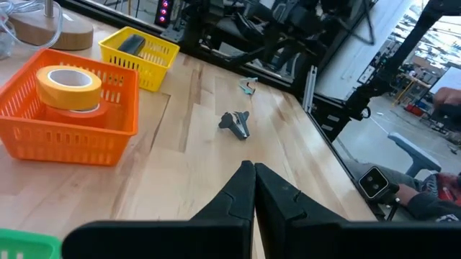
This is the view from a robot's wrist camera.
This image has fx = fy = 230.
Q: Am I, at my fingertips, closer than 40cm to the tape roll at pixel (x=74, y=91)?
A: Yes.
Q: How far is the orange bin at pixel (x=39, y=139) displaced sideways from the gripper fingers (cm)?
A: From here, 18cm left.
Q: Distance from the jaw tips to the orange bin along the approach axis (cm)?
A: 9cm from the fingertips.
